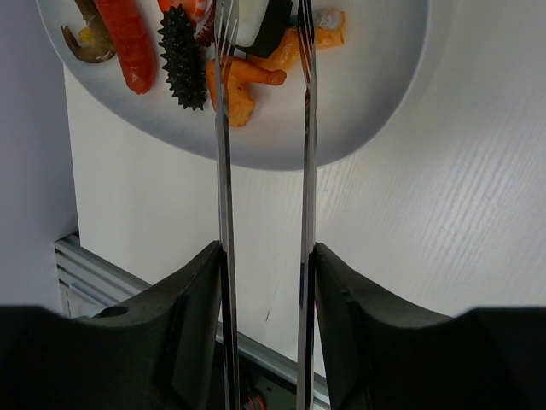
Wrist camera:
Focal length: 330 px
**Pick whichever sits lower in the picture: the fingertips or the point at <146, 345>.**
The point at <146, 345>

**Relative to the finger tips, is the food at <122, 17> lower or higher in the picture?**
Higher

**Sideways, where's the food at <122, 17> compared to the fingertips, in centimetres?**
Left: 11.9 cm

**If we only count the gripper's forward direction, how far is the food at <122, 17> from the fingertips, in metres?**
0.199 m

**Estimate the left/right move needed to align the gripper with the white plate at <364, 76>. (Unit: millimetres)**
Right: 60 mm

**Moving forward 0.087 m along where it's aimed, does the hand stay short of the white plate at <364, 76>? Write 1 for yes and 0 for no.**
1

